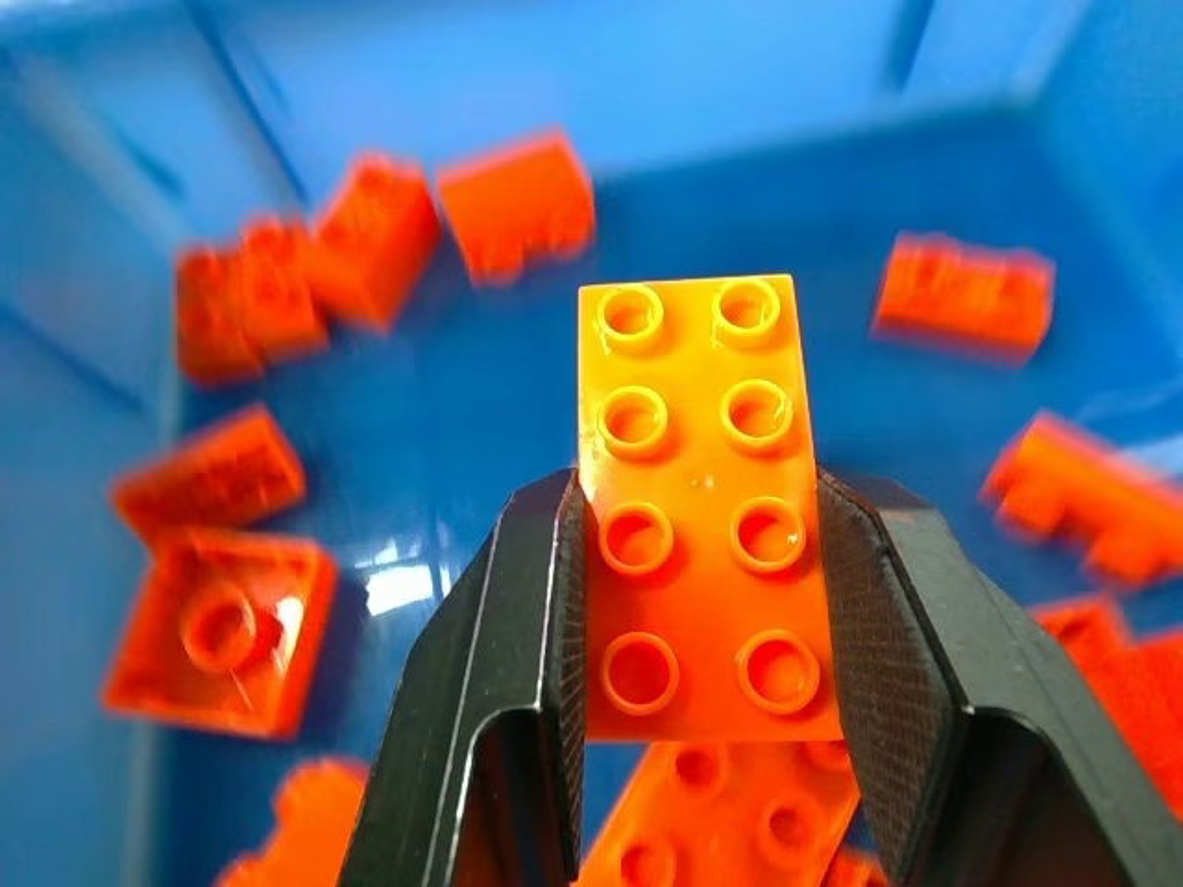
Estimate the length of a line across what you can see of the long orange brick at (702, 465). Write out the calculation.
Physical size ≈ 6.4 cm
Endpoints: (693, 280), (716, 741)
Size in pixels = √((716 − 693)² + (741 − 280)²) = 462 px
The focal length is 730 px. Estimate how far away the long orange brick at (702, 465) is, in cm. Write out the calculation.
Depth = focal length × physical size ÷ size in pixels = 730 × 6.4 ÷ 462 = 10.1 cm
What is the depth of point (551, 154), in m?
0.18
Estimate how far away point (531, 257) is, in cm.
18.5
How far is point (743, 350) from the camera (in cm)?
10.4
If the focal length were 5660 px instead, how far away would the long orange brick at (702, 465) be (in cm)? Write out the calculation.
Depth = focal length × physical size ÷ size in pixels = 5660 × 6.4 ÷ 462 = 78.4 cm
